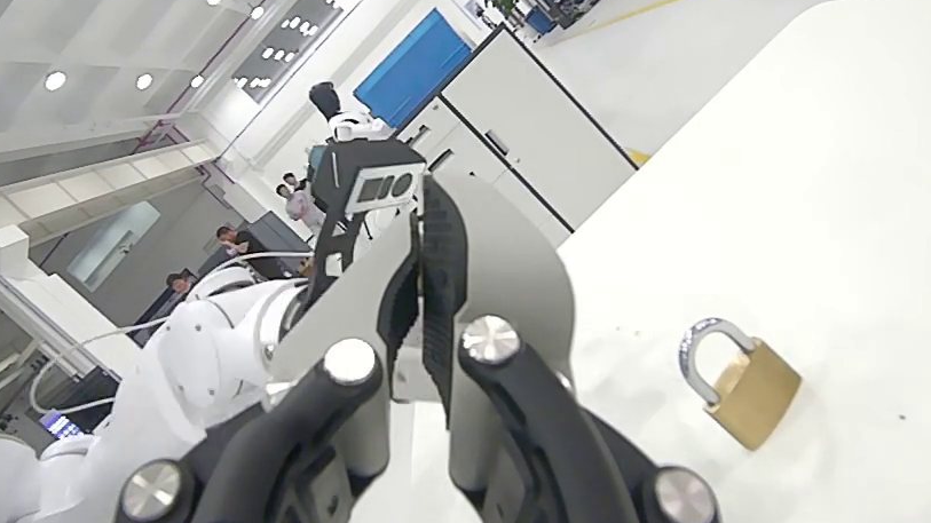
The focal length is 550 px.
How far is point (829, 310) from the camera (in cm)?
28.0
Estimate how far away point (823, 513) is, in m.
0.213
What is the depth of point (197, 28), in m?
5.802
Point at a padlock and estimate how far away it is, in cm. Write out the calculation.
Pixel: (752, 393)
Edges: (705, 408), (765, 343)
Size in pixels = sqrt((765 - 705)^2 + (408 - 343)^2) = 88 px
True size: about 4.3 cm
Depth = focal length * true size / size in pixels = 550 * 4.3 / 88 = 26.9 cm
